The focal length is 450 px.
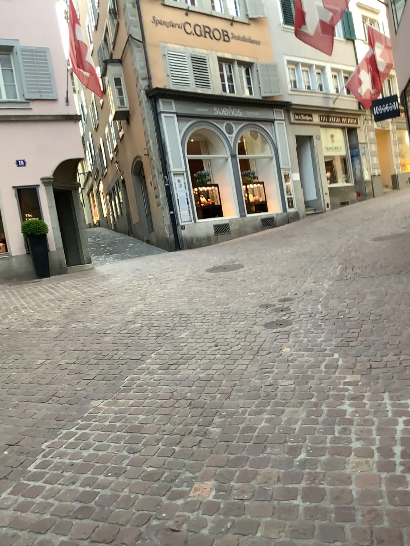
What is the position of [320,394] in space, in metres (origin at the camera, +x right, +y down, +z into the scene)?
(0.72, 0.79, 2.81)

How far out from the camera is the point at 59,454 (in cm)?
264

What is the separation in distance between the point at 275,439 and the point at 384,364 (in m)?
1.11

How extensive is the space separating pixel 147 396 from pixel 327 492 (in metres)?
1.63

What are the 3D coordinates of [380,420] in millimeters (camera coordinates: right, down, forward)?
(924, 805, 2383)

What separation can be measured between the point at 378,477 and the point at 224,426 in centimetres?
95

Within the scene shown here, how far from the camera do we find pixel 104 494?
220 centimetres

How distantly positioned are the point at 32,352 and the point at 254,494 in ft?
11.0

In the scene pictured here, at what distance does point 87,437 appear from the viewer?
2.79 meters

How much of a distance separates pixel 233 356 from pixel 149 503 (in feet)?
6.01

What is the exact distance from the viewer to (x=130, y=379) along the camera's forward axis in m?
3.61

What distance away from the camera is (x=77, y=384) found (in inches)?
144

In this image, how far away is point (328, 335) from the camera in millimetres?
3900

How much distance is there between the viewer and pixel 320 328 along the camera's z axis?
13.5 ft

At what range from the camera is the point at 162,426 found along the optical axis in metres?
2.78

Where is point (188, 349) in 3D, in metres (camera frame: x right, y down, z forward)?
(-0.15, 0.76, 4.15)

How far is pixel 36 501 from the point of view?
223cm
